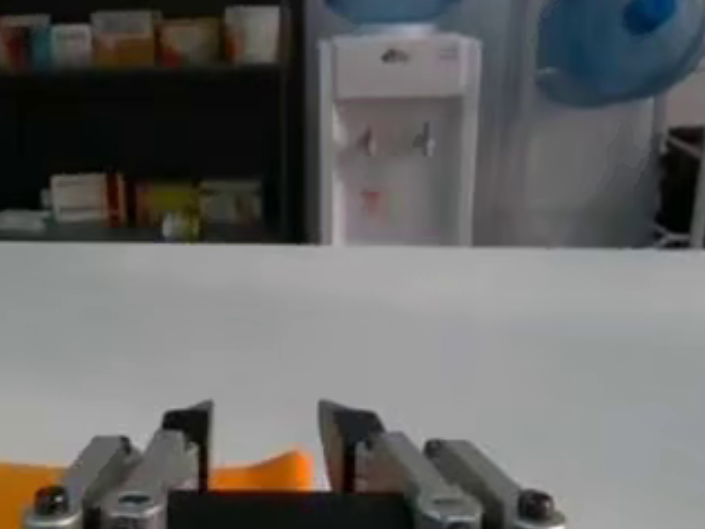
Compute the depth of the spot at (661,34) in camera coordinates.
1.28m
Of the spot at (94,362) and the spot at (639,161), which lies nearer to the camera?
The spot at (94,362)
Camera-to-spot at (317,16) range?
1.59m
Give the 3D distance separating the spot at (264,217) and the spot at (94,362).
1.38m
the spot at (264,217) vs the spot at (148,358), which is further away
The spot at (264,217)
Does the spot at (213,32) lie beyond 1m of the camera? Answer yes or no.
Yes
